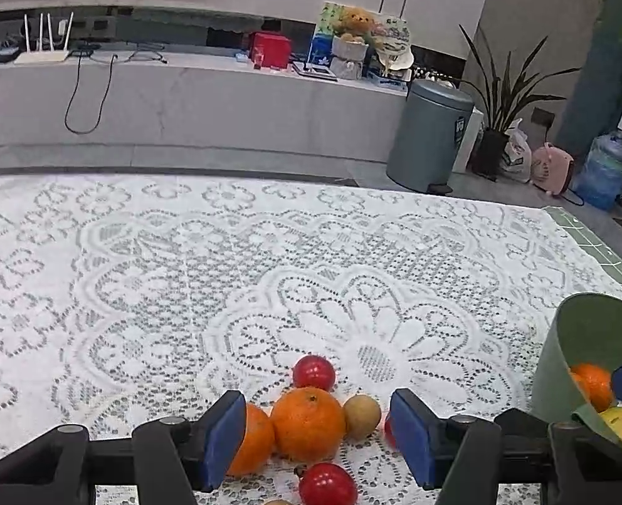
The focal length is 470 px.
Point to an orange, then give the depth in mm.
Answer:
(307, 423), 248 mm

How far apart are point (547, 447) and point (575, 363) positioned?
338mm

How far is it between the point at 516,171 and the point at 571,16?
3.072 feet

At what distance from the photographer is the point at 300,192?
0.56 m

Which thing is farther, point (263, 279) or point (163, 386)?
point (263, 279)

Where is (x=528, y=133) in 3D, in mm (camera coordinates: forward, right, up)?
(2311, 1179, 667)

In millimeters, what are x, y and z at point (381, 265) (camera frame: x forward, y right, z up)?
(464, 70, -13)

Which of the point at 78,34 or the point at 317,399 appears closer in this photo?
the point at 317,399

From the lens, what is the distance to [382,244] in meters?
0.50

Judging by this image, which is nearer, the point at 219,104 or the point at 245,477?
the point at 245,477

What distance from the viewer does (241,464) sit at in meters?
0.23

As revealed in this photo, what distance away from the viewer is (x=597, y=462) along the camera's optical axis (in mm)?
74

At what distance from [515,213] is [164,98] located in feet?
4.24

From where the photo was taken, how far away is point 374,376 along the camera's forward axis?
1.087 ft

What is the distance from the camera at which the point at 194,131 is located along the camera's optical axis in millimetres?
1639

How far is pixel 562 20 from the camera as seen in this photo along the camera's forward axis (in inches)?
77.05

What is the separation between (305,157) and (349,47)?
0.48 meters

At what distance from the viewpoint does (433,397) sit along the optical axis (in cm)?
32.5
